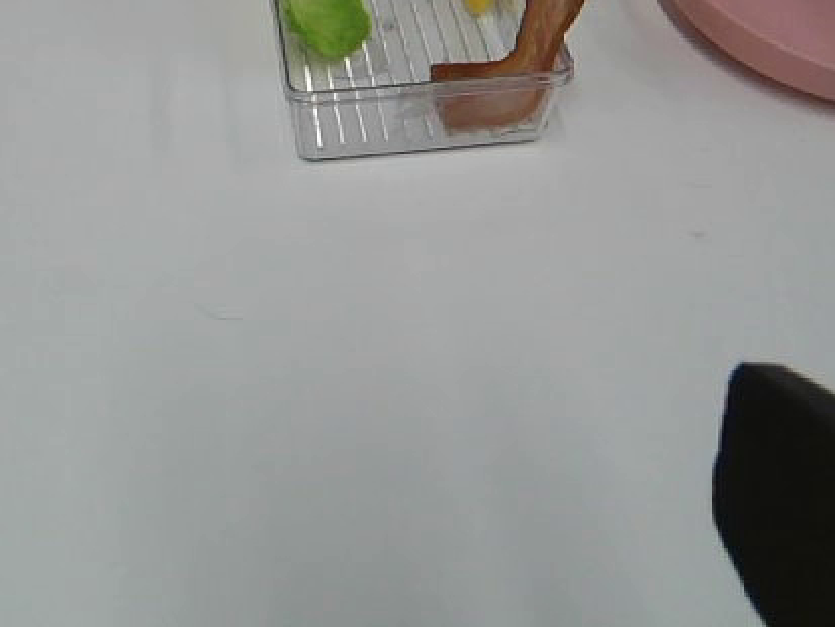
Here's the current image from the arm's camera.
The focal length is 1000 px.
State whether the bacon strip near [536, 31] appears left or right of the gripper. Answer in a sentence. Aligning the TCP with the bacon strip near [536, 31] requires a shift to the right.
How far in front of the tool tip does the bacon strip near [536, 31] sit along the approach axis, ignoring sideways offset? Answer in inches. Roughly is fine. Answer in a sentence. Projected onto the approach axis, the distance from the fingertips to the bacon strip near [536, 31] comes to 14 inches.
